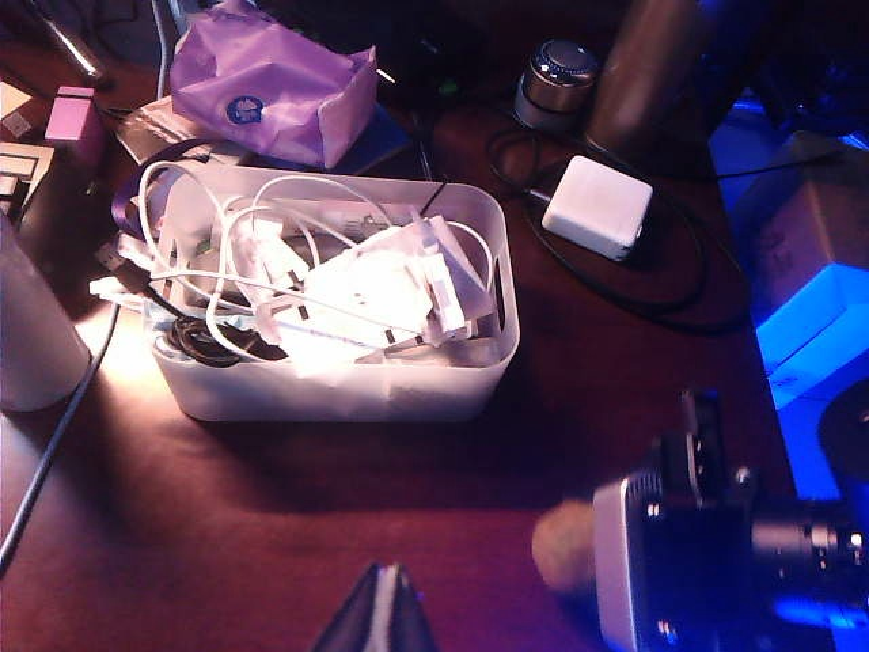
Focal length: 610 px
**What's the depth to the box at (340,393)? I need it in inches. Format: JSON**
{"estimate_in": 15.3}

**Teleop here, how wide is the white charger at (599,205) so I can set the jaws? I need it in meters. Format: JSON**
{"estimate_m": 0.079}

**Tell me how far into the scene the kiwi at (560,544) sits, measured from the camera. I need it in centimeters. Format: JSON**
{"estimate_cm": 37.1}

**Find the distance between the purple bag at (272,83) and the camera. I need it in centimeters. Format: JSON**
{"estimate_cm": 46.9}

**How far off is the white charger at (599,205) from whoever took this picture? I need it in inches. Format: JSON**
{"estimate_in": 21.1}

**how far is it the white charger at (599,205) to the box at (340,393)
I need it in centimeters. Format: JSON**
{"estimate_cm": 28.8}

